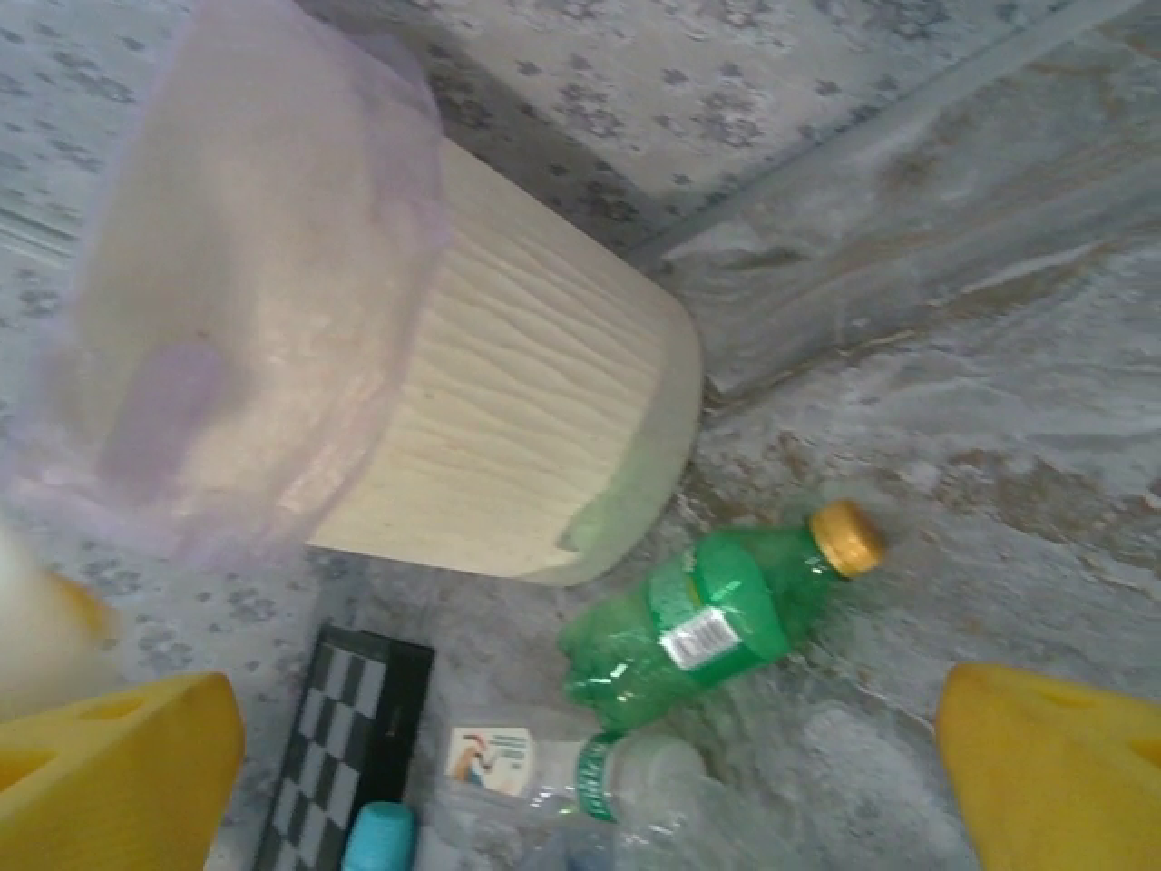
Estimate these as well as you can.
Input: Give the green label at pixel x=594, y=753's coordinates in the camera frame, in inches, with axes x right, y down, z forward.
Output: (0.2, 5.9, 13.0)
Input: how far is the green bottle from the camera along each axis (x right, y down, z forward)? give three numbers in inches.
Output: (2.3, 2.8, 11.4)
